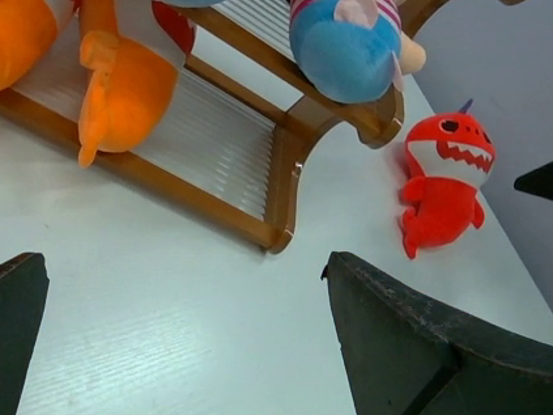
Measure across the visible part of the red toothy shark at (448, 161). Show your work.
Physical size ≈ 18.0 cm
Edge pixels: (440, 245), (454, 112)
Size in the image = √((454 − 440)² + (245 − 112)²) = 134 px
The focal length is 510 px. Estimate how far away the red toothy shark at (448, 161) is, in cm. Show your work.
Depth = focal length × physical size / size in the image = 510 × 18.0 / 134 = 68.5 cm
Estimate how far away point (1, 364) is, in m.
0.117
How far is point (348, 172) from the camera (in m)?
0.642
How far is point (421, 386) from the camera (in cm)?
8.6
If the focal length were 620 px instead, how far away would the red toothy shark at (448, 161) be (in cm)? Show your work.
Depth = focal length × physical size / size in the image = 620 × 18.0 / 134 = 83.3 cm
